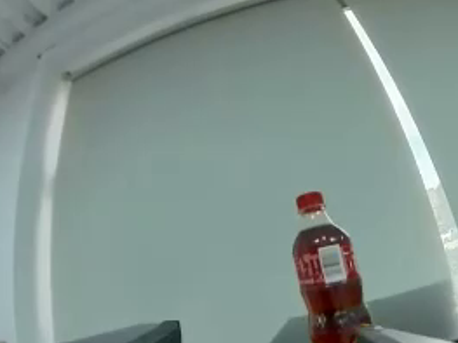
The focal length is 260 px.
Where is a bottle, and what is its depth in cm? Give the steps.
Position in the image: (330, 302)
Endpoints: (300, 285), (358, 272)
Size in the image = sqrt((358 - 300)**2 + (285 - 272)**2) = 59 px
Physical size ~ 5.5 cm
Depth = focal length * physical size / size in the image = 260 * 5.5 / 59 = 24.2 cm
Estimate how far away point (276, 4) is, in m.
1.328
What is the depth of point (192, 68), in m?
1.276
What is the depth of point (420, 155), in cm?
94.5
